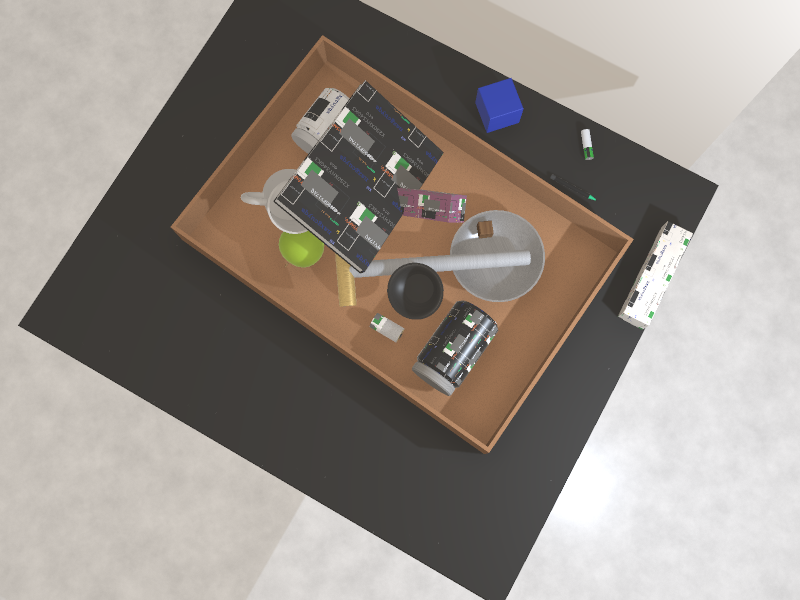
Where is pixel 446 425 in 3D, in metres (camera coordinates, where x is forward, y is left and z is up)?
(1.316, -0.071, -0.193)

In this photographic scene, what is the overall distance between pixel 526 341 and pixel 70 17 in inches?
60.25

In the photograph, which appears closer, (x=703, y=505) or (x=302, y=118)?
(x=302, y=118)

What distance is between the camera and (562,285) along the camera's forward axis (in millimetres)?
1390

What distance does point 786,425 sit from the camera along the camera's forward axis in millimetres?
1961

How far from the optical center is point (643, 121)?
6.305ft

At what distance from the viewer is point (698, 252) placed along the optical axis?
204.5 cm

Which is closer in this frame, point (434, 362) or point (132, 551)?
point (434, 362)

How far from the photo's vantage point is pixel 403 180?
1333 millimetres

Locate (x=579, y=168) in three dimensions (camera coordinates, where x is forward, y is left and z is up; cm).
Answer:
(143.4, -30.0, 22.0)

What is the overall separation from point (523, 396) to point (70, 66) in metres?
1.52

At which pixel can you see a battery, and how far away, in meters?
[587,144], 1.427 meters

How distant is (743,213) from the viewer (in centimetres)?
206.5

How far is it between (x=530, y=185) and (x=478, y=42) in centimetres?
72.9

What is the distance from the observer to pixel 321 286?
139.1 cm

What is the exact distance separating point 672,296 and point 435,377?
0.95 metres

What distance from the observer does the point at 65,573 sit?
190.0cm

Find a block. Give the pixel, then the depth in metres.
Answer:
(499, 105), 1.395 metres
